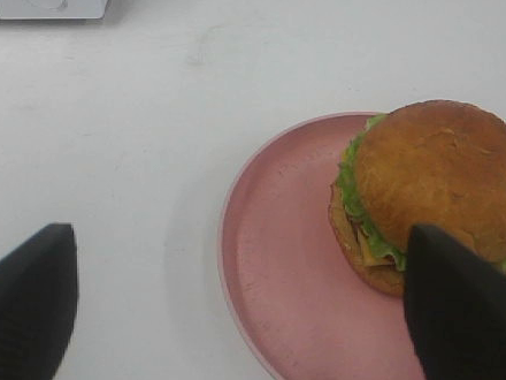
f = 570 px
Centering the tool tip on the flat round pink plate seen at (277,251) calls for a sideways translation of 2.8cm right.
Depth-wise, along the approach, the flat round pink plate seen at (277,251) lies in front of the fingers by 22.4cm.
